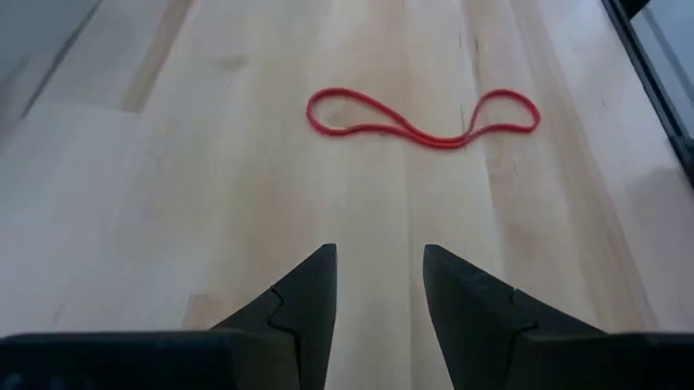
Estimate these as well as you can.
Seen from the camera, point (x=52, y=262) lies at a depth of 5.0 in.
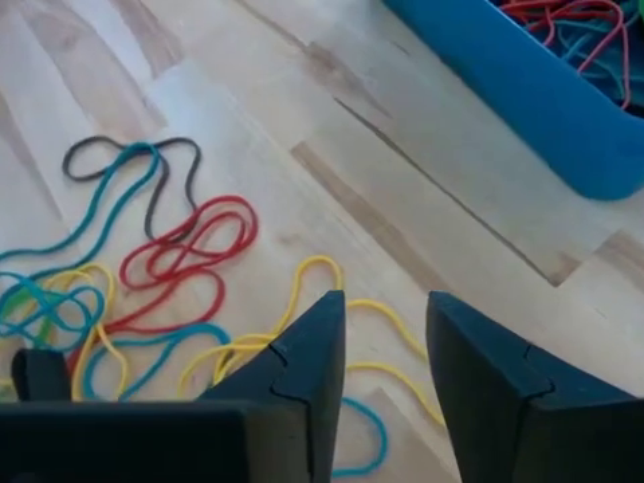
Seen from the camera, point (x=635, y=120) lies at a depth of 5.6 in.
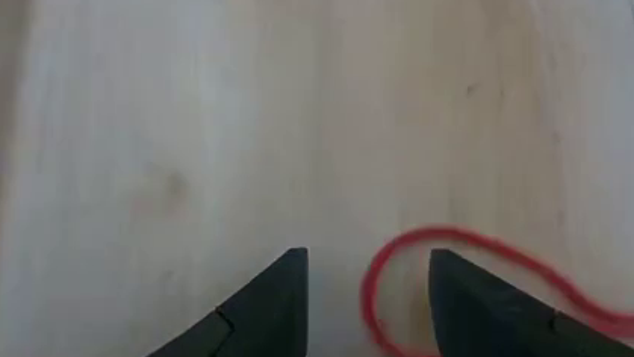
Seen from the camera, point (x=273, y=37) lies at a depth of 5.0 in.
